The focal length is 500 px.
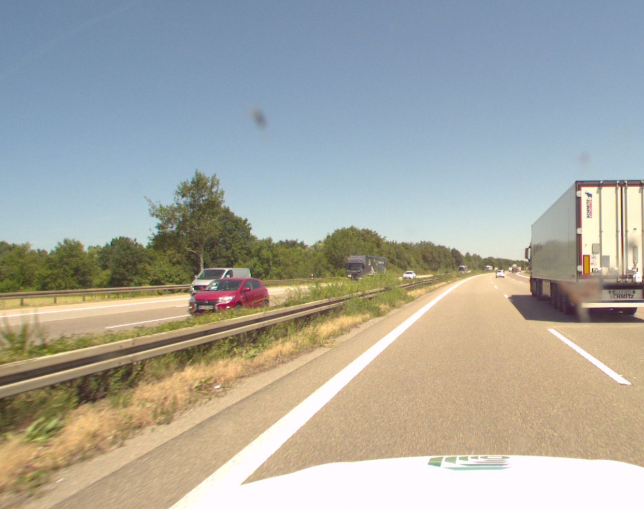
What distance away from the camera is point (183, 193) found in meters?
51.3

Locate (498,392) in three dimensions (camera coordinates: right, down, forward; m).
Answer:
(2.15, 1.67, 5.80)

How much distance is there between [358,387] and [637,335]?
7231 mm

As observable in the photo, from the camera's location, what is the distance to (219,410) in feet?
19.9

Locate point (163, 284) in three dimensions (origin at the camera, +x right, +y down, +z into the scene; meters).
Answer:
(-11.88, 2.42, 45.75)

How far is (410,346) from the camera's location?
992 centimetres

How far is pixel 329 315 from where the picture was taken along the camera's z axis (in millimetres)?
15465

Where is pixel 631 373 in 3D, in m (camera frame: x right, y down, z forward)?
(4.31, 1.67, 6.19)

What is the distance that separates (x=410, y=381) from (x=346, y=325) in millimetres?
7470

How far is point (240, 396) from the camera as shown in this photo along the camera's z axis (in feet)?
22.1

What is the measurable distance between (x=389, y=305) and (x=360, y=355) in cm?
1220

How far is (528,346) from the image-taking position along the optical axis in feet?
29.7

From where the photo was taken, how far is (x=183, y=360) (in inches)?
339

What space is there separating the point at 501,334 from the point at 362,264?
63628mm

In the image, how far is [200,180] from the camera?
52700mm

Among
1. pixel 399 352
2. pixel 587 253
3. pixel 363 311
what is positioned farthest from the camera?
pixel 363 311

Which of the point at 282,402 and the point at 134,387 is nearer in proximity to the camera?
the point at 282,402

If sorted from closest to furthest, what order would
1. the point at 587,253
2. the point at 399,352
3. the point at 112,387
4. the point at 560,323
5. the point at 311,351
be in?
the point at 112,387 < the point at 399,352 < the point at 311,351 < the point at 587,253 < the point at 560,323

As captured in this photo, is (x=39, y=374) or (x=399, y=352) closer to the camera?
(x=39, y=374)

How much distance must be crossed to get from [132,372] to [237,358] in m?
2.14

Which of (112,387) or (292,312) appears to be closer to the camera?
(112,387)

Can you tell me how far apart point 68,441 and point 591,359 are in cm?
689

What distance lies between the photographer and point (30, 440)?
497 cm
